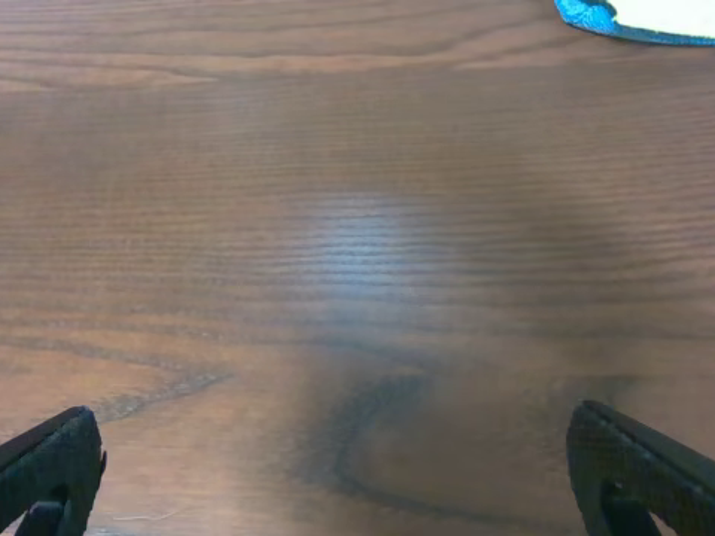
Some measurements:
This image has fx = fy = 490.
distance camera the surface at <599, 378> 19.2 centimeters.
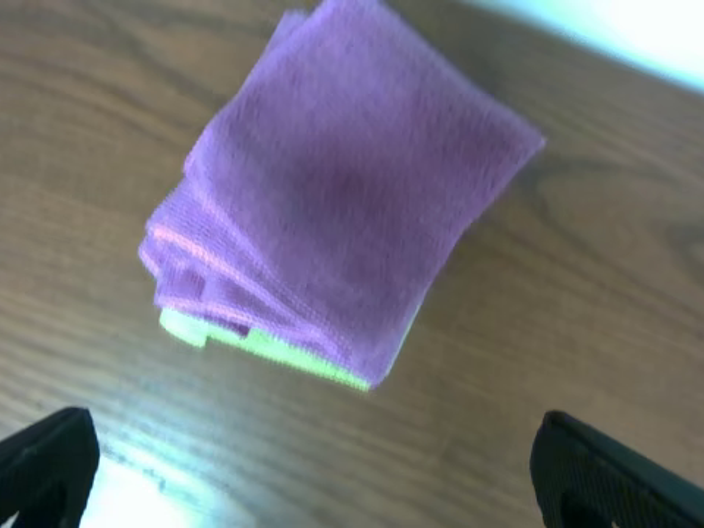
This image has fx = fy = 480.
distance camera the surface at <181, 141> 28.5 centimeters.
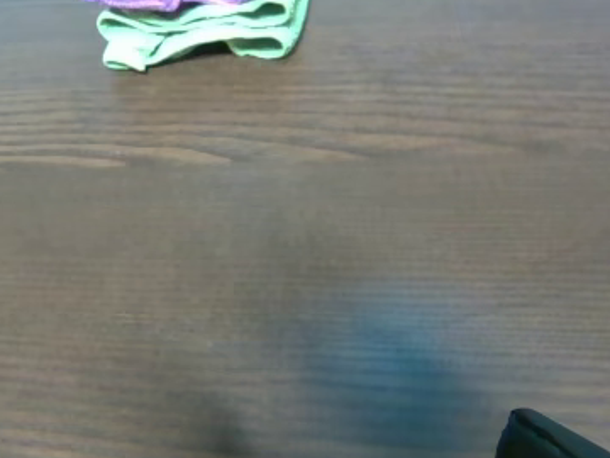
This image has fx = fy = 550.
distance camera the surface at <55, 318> 24.2 centimeters.
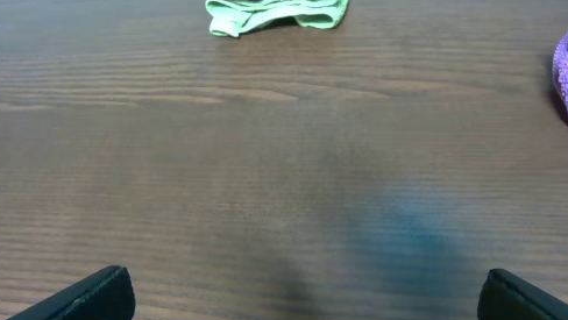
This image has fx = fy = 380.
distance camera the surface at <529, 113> 27.1 centimeters.
